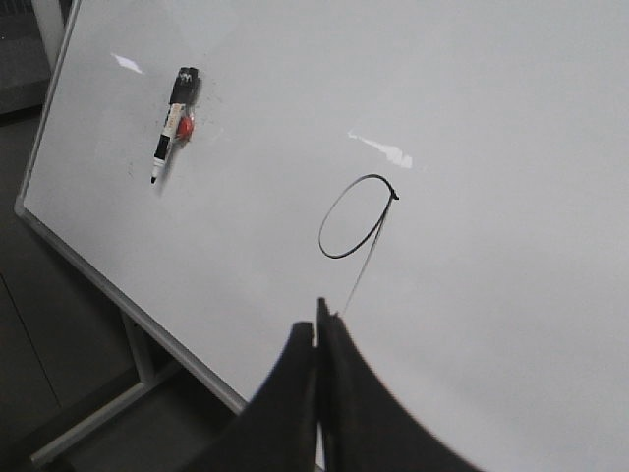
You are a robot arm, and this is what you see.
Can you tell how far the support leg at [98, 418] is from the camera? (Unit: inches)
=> Looks like 47.3in.
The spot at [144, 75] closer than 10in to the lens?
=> nope
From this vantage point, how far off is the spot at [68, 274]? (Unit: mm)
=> The depth is 1014mm.
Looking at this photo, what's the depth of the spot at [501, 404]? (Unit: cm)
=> Looks like 35.1cm.
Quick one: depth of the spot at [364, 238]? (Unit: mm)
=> Somewhere near 431mm.
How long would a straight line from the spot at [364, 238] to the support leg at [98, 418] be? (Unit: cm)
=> It's about 106.6cm.
